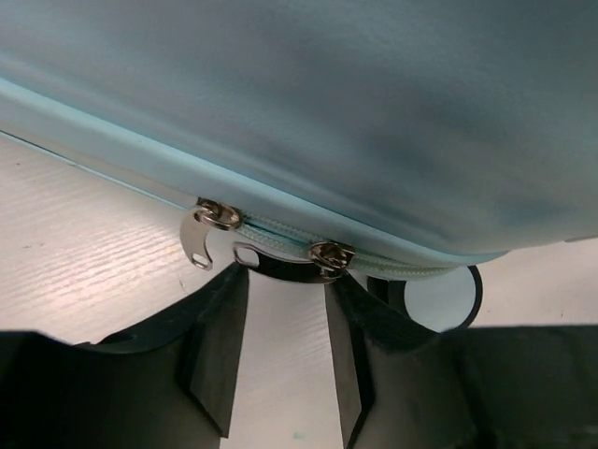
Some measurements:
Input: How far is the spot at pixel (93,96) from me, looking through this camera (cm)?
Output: 7.8cm.
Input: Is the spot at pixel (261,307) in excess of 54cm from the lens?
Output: No.
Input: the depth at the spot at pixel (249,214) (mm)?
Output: 111mm.
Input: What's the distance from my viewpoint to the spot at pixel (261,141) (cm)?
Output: 7.8cm.
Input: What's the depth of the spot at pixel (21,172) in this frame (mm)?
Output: 213mm.
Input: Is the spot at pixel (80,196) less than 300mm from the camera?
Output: Yes.
